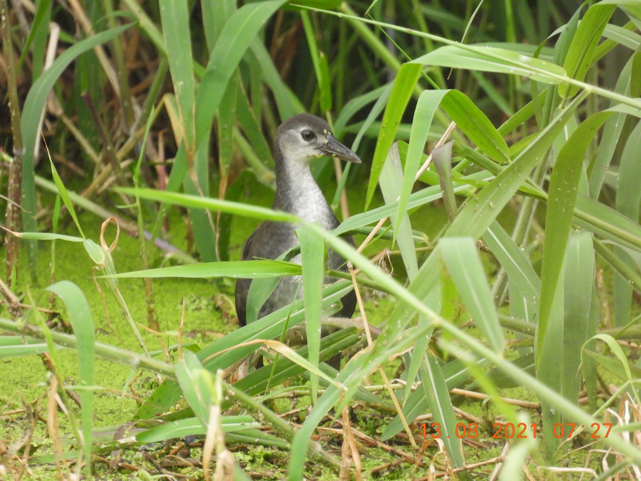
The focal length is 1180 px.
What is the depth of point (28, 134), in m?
1.071
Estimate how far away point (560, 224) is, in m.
0.770
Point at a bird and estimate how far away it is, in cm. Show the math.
Location: (298, 204)
Edge pixels: (275, 310), (313, 115)
Span in the image = sqrt((313 - 275)**2 + (310 - 115)**2) = 199 px
True span ~ 18.8 cm
Depth = focal length * true span / span in the image = 1180 * 18.8 / 199 = 111.5 cm
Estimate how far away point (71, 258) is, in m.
1.337
